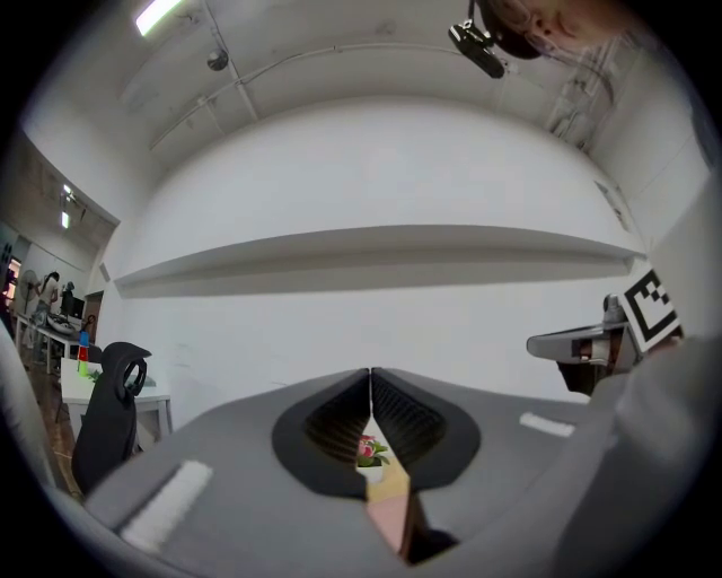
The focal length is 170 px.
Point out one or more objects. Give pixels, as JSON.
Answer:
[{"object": "plate", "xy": [390, 515]}]

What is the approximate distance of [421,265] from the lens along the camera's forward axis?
632 millimetres

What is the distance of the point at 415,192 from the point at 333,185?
0.313 metres

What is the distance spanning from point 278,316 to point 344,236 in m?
0.397

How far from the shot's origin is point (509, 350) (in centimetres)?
48.5

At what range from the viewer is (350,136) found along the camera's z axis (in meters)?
0.745

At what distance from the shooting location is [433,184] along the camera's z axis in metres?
0.562

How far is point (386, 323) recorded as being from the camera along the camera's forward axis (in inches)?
22.42

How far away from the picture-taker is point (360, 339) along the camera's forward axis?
55.8 cm

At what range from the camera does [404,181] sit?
22.68 inches

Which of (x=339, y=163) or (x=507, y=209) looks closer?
(x=507, y=209)

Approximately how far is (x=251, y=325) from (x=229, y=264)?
354 mm

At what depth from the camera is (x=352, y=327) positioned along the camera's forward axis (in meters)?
0.575

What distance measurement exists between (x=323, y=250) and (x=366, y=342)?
0.379 m

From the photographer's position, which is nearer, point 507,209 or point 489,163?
point 507,209

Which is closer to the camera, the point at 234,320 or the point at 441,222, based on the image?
the point at 441,222

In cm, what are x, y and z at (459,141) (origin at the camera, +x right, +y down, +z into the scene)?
(52.3, -79.2, 68.2)

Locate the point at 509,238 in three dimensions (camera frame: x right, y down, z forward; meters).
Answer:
(0.577, -0.190, 0.538)
